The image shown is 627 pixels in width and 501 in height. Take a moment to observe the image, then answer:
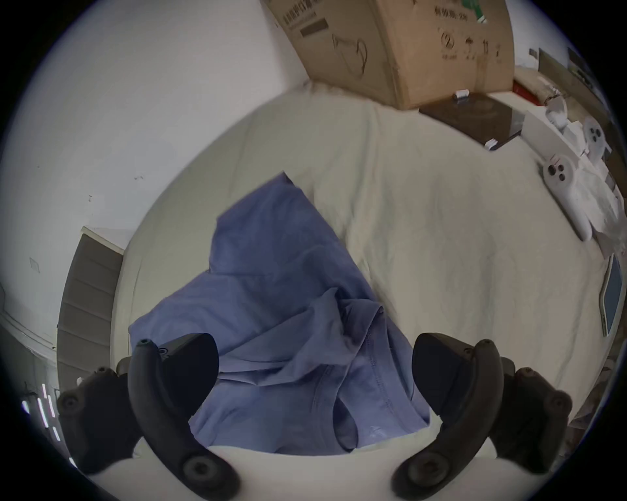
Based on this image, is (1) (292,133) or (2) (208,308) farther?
(1) (292,133)

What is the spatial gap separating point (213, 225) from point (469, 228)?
399 millimetres

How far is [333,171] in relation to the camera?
254mm

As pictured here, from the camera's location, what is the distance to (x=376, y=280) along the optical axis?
171 millimetres

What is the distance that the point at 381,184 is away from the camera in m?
0.214

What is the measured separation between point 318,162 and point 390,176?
11.9 centimetres

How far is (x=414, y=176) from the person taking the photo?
0.199m

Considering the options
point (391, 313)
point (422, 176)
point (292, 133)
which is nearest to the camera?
point (391, 313)

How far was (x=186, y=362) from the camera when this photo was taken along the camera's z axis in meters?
0.057

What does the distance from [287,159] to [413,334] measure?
12.93 inches

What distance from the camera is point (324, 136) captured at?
0.304 metres

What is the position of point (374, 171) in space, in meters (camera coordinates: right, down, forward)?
(0.082, -0.106, 0.225)

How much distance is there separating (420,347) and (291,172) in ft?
0.974

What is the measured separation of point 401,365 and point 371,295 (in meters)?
0.069

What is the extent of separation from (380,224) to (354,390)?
16.7 cm

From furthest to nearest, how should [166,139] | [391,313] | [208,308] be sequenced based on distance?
1. [166,139]
2. [208,308]
3. [391,313]

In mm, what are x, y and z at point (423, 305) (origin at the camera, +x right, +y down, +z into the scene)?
(99, 50, 145)

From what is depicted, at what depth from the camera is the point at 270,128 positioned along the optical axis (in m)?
0.423

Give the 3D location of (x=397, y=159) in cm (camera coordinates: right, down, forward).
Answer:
(11.6, -12.6, 21.9)

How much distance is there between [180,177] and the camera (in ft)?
2.097

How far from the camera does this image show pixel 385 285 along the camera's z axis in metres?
0.166

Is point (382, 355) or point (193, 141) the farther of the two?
point (193, 141)
